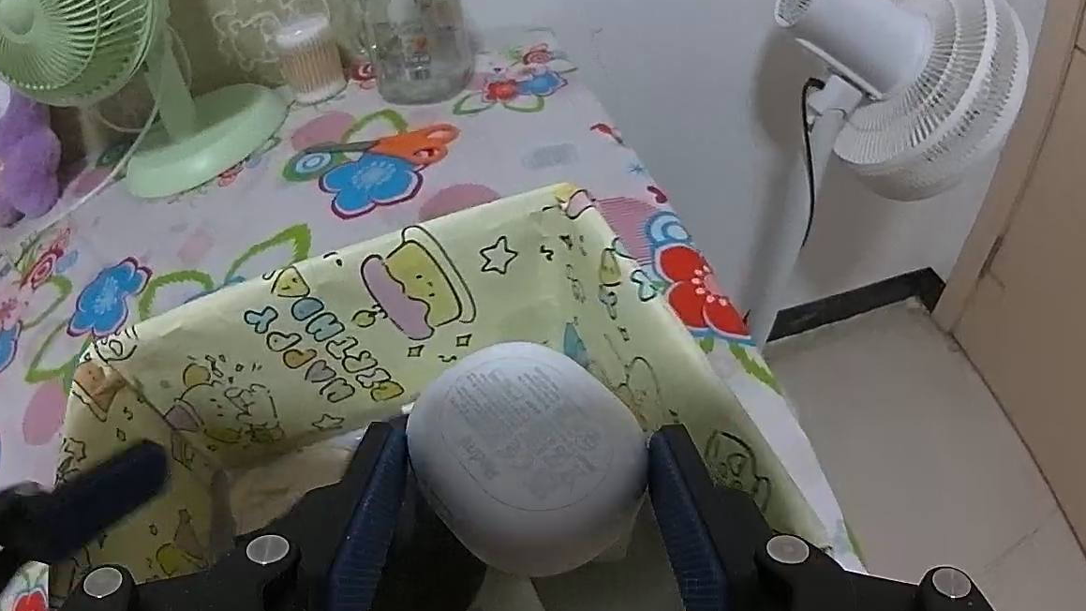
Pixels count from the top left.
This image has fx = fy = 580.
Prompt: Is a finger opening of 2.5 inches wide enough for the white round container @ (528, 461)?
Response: yes

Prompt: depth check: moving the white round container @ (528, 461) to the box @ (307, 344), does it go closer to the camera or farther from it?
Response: farther

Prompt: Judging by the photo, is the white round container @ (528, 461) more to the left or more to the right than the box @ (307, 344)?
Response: right

